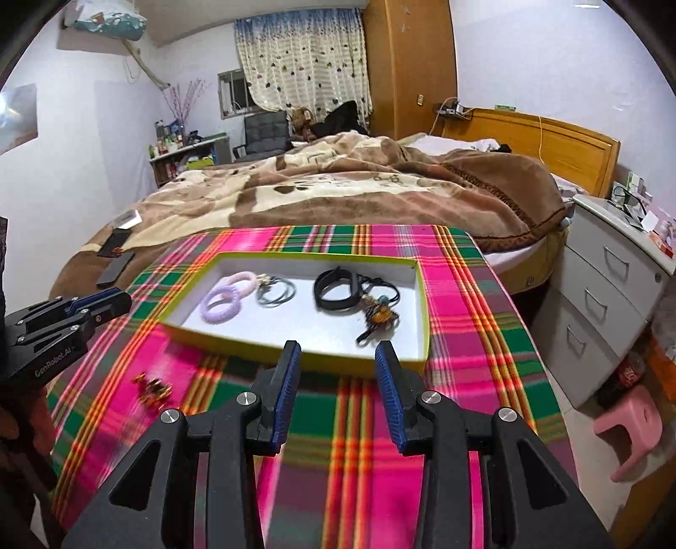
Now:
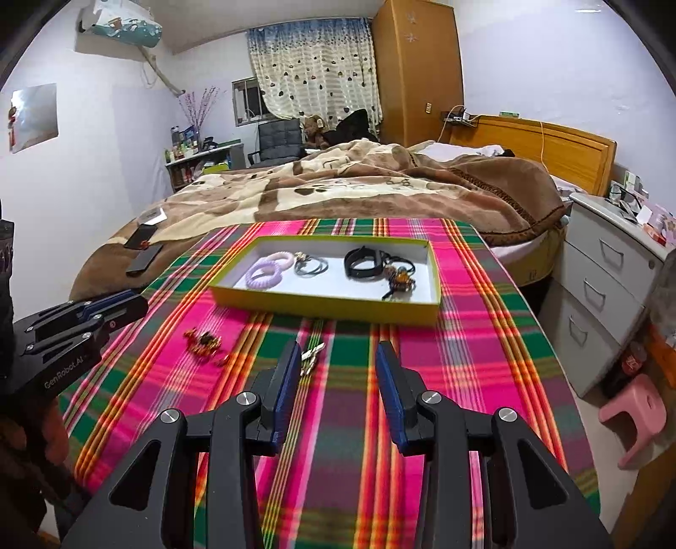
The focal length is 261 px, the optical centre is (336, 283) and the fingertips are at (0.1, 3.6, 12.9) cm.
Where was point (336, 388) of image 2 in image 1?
[293, 465]
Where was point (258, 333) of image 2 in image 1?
[210, 383]
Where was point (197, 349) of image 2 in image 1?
[147, 399]
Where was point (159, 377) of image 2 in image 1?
[113, 426]
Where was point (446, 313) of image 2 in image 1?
[435, 360]
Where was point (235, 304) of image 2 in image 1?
[189, 341]
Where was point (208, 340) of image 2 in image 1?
[157, 389]
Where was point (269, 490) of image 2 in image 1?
out of view
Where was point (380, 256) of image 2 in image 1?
[356, 282]
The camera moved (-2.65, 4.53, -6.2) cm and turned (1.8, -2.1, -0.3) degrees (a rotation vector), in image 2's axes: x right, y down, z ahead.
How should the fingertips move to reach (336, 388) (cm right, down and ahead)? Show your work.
Match in image 1: (293, 465)
Lens distortion: too large to triangulate
Depth by eye ≈ 21.5 cm
Right of the camera ≈ 0.0 cm
Down from the camera ≈ 9.2 cm
From the fingertips = (right, down, depth) - fingertips = (0.0, 9.2, 21.5) - (0.1, 3.6, 12.9) = (-0.1, 5.6, 8.6) cm
Between the fingers? no
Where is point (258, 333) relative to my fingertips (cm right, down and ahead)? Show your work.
Match in image 1: (210, 383)
Lens distortion: too large to triangulate
Depth by eye ≈ 27.8 cm
Right of the camera ≈ -8.6 cm
Down from the camera ≈ 5.6 cm
From the fingertips = (right, down, depth) - fingertips = (-8.6, 5.6, 27.8) - (0.1, 3.6, 12.9) = (-8.7, 2.0, 14.9) cm
Between the fingers? no
